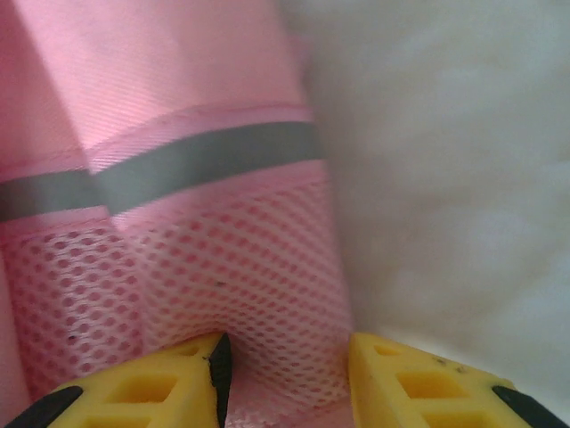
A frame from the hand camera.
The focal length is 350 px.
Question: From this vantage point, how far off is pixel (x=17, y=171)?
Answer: It's about 8.8cm away.

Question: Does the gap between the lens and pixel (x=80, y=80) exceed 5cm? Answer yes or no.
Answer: yes

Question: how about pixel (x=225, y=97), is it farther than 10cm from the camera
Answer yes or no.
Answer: no

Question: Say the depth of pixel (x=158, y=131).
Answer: Approximately 7.8cm.

